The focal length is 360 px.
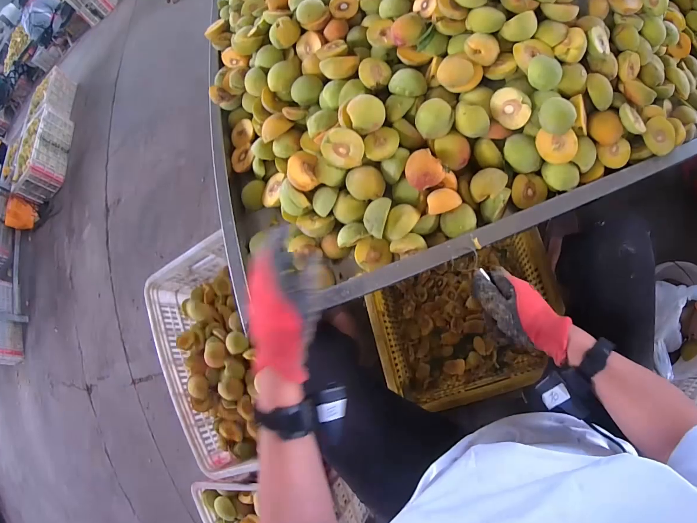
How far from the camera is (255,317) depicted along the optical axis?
387mm

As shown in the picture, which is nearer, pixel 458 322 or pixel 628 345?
pixel 628 345

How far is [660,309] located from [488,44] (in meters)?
0.561

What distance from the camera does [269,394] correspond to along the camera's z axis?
0.351 metres

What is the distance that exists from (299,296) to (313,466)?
18.9 cm

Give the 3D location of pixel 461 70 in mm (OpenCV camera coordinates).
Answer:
(152, -272, 444)

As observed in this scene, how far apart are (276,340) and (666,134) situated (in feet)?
2.040

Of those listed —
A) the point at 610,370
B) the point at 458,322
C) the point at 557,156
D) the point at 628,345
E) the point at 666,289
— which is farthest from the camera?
the point at 458,322

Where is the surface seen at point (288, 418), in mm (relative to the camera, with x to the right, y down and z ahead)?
(-66, 158, 342)

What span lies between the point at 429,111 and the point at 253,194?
13.33 inches

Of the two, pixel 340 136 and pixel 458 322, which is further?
pixel 458 322

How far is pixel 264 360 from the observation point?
364 mm

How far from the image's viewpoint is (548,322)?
14.00 inches

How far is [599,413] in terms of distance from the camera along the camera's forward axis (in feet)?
1.000

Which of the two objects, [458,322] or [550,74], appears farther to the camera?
[458,322]

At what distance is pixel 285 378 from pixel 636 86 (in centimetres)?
63.2

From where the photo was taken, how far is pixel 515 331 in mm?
387

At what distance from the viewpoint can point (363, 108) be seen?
18.70 inches

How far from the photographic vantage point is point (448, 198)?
0.481 meters

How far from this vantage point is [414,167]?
47.5cm

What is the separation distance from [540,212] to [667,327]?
0.382m

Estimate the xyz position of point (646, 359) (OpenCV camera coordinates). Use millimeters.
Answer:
(401, 144, 359)

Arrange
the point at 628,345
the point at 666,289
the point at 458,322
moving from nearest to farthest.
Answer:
the point at 628,345 < the point at 666,289 < the point at 458,322
